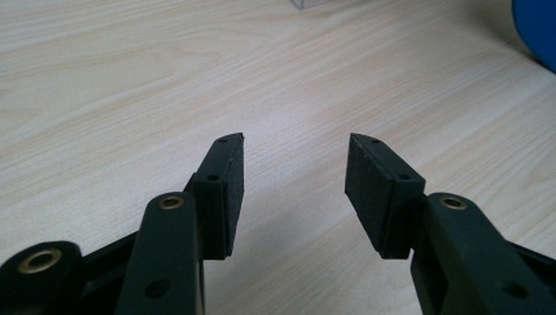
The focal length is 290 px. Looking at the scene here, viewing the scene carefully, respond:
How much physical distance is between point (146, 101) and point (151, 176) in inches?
1.89

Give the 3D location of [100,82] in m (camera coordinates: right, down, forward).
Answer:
(-0.104, -0.044, 0.166)

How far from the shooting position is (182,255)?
0.190ft

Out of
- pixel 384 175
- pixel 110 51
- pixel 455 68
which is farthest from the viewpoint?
pixel 455 68

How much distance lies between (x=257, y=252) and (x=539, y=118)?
0.203 meters

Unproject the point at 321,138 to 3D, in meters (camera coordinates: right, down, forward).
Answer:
(0.025, -0.011, 0.162)

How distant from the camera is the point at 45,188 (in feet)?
0.436

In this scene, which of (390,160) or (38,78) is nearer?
(390,160)

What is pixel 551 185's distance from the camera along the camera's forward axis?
162mm

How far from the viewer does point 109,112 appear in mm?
156

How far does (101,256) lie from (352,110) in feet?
0.486

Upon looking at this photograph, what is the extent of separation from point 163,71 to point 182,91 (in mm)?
20

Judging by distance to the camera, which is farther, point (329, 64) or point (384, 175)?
point (329, 64)

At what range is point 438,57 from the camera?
20.7cm

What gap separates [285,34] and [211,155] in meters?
0.142

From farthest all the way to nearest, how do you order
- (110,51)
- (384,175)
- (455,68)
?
1. (455,68)
2. (110,51)
3. (384,175)

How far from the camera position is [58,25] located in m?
0.184

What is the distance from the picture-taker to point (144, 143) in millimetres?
150

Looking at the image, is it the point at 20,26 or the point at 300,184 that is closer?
the point at 300,184

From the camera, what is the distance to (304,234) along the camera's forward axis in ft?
0.442

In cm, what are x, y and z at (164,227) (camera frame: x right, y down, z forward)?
(-2.6, 1.6, 6.5)

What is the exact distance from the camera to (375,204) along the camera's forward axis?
0.086m

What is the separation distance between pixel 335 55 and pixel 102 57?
5.89 inches
